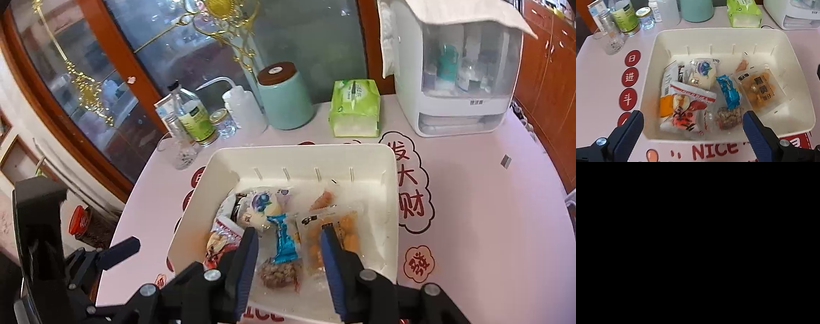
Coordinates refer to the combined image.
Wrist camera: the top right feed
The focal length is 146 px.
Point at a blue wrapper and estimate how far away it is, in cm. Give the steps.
Location: (729, 91)
Edge pixels: (723, 74), (735, 107)
Size in pixels = sqrt((735 - 723)^2 + (107 - 74)^2) = 35 px
Real size ≈ 7.1 cm
Distance = focal length * real size / size in pixels = 146 * 7.1 / 35 = 29.6 cm
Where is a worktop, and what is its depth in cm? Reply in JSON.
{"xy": [593, 80], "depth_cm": 38.6}
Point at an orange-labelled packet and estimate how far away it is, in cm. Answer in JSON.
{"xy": [759, 88], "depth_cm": 27.0}
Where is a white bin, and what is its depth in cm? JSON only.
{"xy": [801, 83], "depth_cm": 23.1}
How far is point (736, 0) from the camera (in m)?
0.412
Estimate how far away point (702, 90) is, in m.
0.268
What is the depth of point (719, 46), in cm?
35.7
